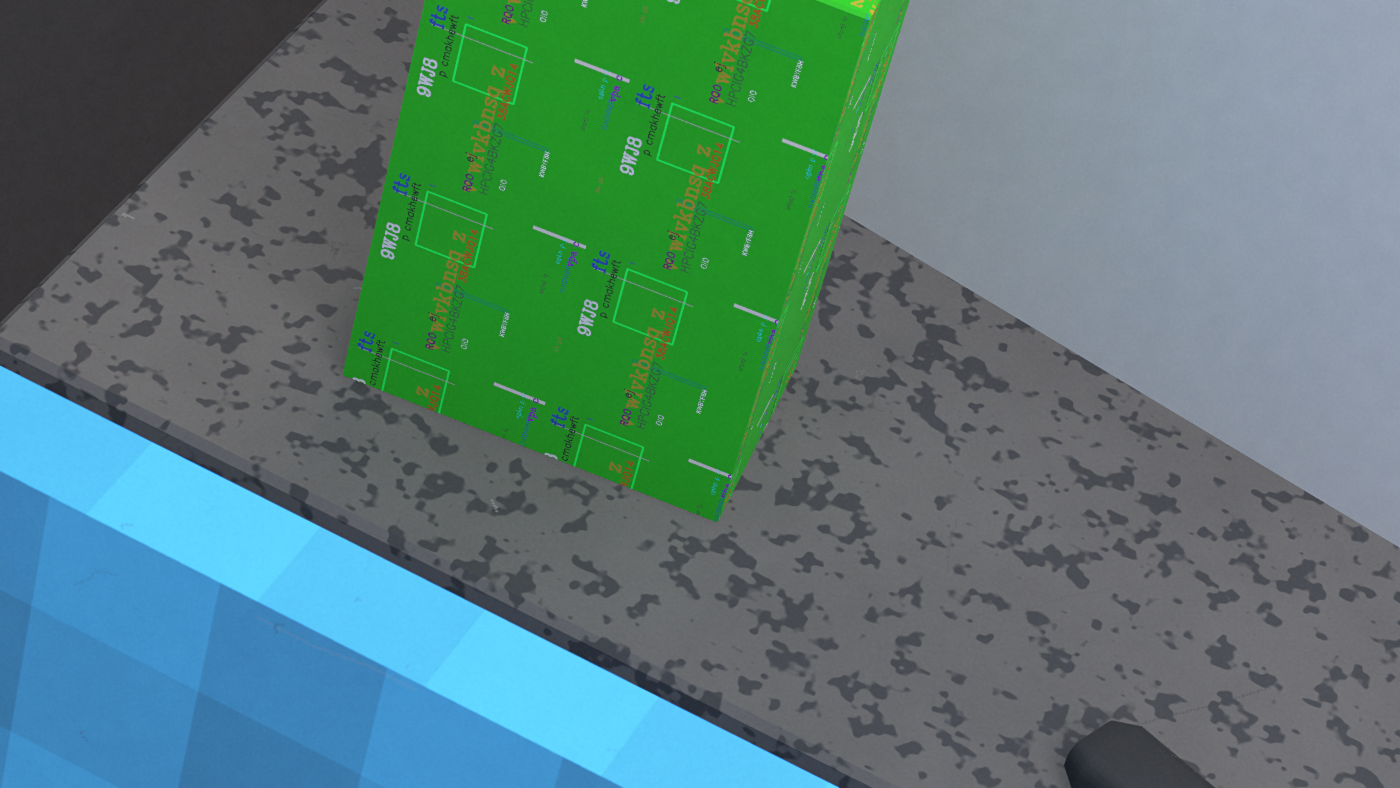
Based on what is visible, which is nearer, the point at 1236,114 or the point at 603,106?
the point at 603,106

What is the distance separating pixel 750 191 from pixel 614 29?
1.94 inches

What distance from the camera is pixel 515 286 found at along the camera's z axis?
108.7cm

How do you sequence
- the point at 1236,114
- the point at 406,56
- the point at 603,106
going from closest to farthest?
the point at 603,106 < the point at 1236,114 < the point at 406,56

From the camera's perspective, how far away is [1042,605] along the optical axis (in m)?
1.12

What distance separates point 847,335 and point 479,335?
0.12 meters

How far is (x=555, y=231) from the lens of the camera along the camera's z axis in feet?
3.52

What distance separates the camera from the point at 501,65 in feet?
3.44

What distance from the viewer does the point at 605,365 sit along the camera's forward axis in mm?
1093

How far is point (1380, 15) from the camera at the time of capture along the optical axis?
3.559 ft

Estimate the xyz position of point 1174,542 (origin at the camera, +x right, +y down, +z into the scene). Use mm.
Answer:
(117, 37, 1143)

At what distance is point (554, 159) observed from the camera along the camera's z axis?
106.1 cm

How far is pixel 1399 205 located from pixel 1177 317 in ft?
0.25

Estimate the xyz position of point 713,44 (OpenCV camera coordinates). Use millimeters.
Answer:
(3, -78, 1027)

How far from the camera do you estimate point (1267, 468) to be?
3.841 feet

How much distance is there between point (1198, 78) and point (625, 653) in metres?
0.20

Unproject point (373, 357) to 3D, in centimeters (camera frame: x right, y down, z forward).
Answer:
(-7.9, -0.9, 111.5)

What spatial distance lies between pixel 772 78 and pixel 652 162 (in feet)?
0.13

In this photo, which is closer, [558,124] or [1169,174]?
[558,124]

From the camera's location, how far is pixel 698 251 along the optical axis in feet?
3.49

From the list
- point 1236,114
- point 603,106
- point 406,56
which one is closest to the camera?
point 603,106

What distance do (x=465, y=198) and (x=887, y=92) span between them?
15.0cm
